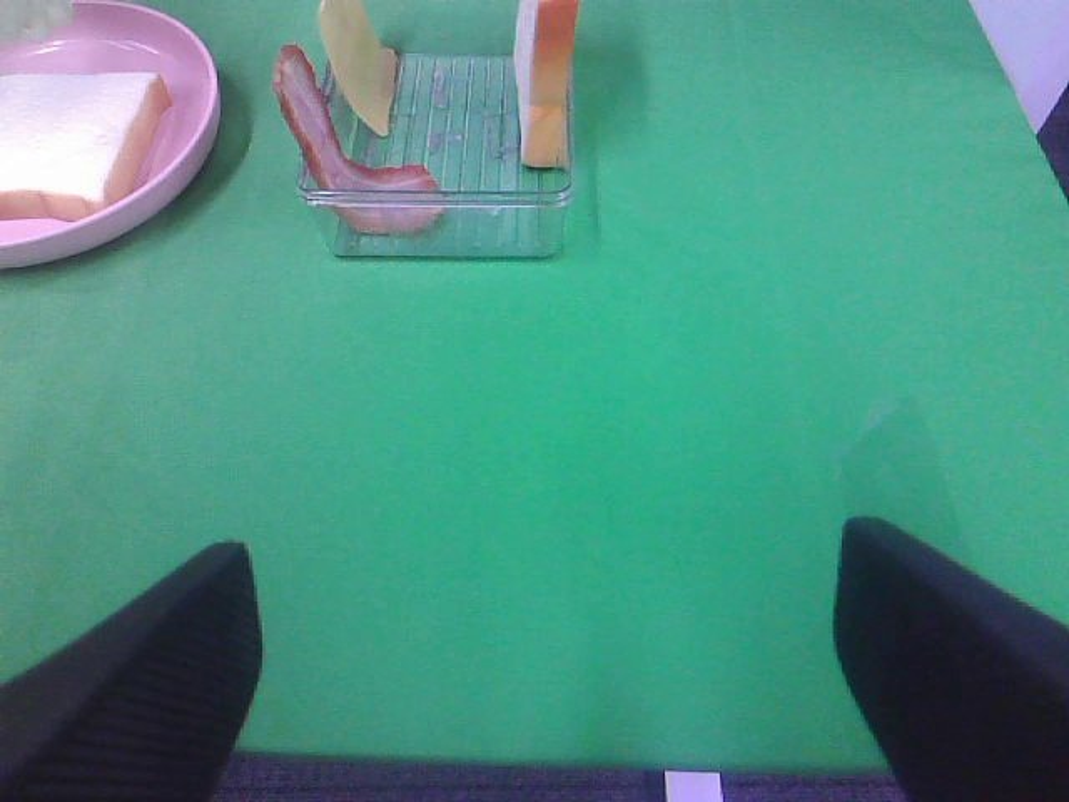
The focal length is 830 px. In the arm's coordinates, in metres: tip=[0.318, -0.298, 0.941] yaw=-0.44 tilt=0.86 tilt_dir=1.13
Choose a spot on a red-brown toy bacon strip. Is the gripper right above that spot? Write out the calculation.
Red-brown toy bacon strip: pixel (303, 101)
Where the gripper would land: (521, 734)
Error right in the image ~ -0.104 m
Error up in the image ~ 0.276 m
Image right, in the arm's axes = (cos(yaw), sin(yaw)) = (cos(-0.44), sin(-0.44)) = (0.905, -0.426)
Image up, in the arm's axes = (-sin(yaw), cos(yaw)) = (0.426, 0.905)
Move = error right * image right + error up * image up = -0.104 * (0.905, -0.426) + 0.276 * (0.426, 0.905) = (0.023, 0.294) m
Goal = tip + move = (0.318, -0.298) + (0.023, 0.294) = (0.341, -0.004) m
Length of the move = sqrt(0.023**2 + 0.294**2) = 0.295 m
Lined up (within 0.02 m)? 0.295 >= 0.02, so no
